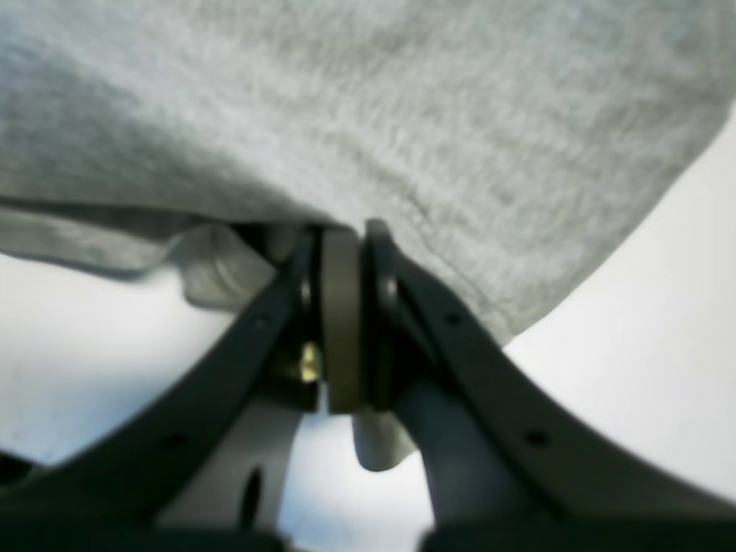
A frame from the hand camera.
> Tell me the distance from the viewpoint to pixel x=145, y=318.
7.5 in
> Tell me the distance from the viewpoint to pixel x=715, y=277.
10.4 in
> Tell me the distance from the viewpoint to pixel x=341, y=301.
3.6 in
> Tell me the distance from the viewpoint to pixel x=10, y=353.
7.1 in
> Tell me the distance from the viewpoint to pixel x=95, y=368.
7.4 in
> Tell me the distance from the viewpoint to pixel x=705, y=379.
10.4 in
